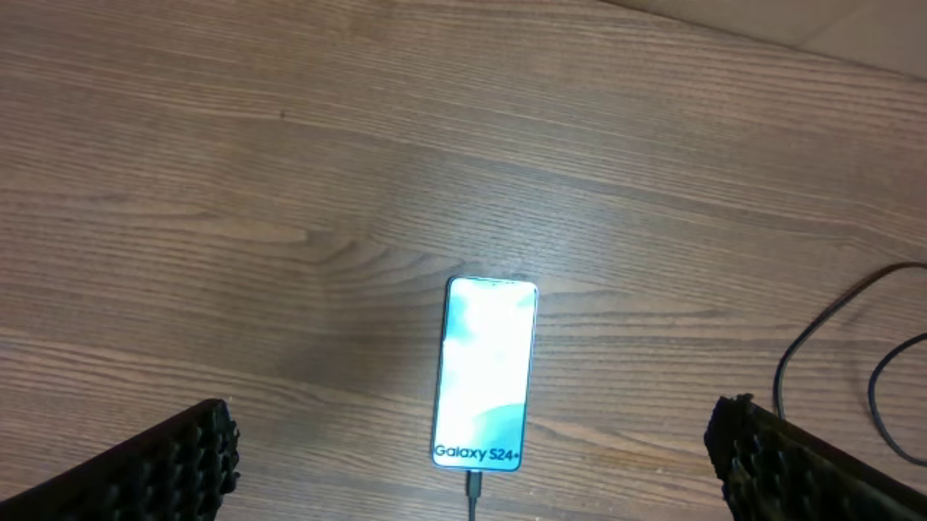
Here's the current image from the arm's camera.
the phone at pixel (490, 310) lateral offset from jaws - 0.8 inches right
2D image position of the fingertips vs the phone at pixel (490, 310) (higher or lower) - lower
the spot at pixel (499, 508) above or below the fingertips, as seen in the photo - below
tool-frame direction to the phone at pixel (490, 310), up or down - down
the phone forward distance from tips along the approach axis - 10.4 inches
